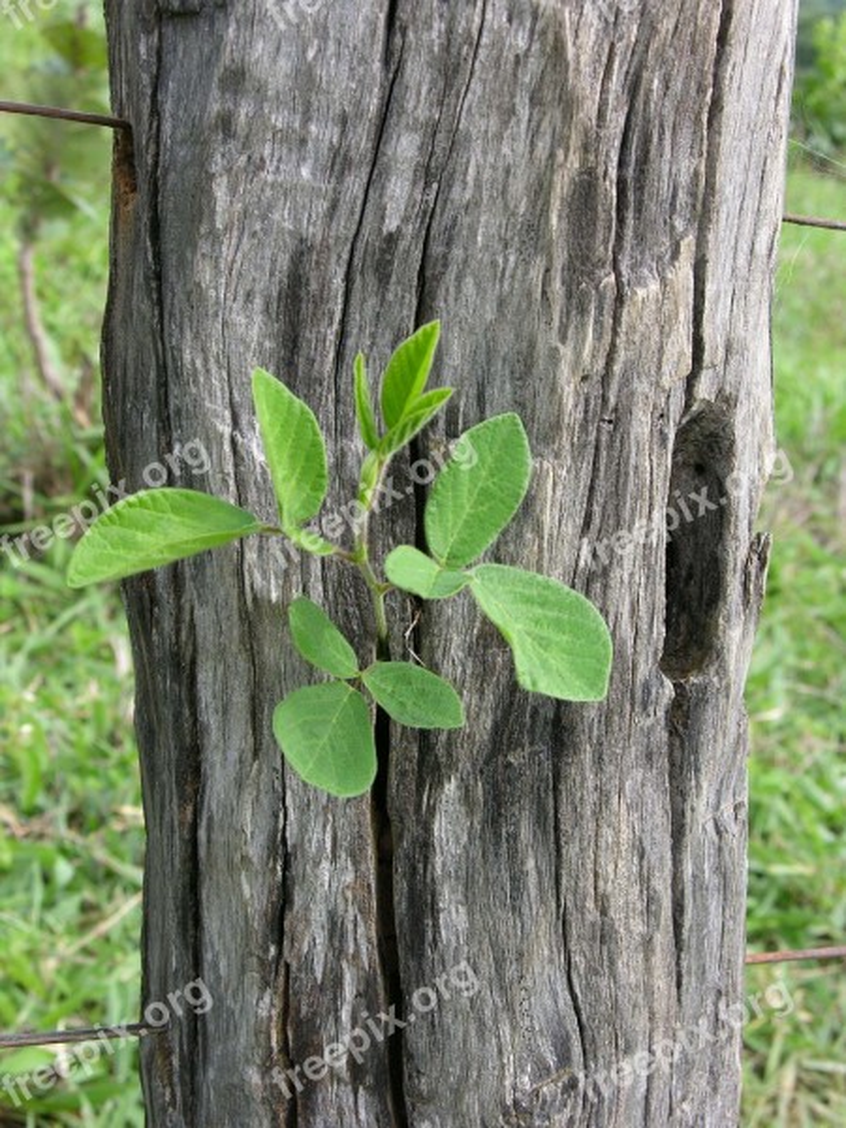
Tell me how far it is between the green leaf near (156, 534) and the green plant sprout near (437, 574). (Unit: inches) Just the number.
2.8
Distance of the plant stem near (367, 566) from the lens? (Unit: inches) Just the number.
18.5
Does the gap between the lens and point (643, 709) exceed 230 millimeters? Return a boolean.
True
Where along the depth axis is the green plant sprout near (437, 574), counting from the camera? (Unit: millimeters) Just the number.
463
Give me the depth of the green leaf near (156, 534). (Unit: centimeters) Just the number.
44.7
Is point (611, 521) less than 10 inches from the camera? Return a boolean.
False
